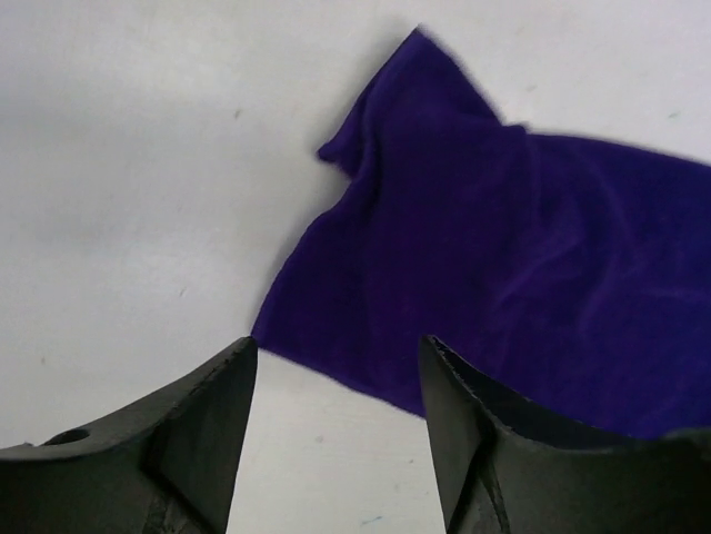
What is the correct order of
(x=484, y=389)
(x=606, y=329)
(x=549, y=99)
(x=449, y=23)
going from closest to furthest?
1. (x=484, y=389)
2. (x=449, y=23)
3. (x=549, y=99)
4. (x=606, y=329)

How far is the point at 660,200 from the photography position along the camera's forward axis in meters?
0.26

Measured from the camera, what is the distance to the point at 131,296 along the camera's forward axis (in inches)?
8.58

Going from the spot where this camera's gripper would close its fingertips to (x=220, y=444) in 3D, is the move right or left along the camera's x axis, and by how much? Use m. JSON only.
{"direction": "left", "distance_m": 0.027}

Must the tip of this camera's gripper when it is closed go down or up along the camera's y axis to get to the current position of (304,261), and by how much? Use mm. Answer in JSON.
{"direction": "up", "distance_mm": 29}

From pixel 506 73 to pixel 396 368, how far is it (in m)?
0.17

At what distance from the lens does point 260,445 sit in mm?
260

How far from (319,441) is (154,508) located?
20.6 centimetres

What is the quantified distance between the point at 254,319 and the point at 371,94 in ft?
0.43

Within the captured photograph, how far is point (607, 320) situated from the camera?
0.27 meters

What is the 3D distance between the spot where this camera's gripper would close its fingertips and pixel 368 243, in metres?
0.09

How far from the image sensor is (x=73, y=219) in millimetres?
202

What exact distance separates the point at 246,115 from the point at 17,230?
4.69 inches

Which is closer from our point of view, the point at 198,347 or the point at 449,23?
the point at 449,23

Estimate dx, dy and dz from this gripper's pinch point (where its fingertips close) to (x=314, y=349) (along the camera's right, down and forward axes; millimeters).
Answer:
(-19, 20, 96)

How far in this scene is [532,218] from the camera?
24.0 cm

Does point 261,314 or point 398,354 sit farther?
point 398,354

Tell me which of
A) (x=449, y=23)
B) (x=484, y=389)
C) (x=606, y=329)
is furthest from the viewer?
(x=606, y=329)

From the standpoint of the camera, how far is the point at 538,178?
0.23 meters

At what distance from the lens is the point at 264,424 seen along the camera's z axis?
256mm

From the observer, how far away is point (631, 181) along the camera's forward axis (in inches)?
9.77

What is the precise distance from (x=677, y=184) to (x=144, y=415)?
29.6cm

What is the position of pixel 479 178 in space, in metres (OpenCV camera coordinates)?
(0.062, -0.049, 0.229)

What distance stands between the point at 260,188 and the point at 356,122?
0.186ft

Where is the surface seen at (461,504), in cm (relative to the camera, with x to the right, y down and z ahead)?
(2.1, 5.0, 9.2)

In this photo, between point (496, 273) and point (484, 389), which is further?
point (496, 273)

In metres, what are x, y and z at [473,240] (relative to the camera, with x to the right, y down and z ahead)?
(0.062, -0.016, 0.240)
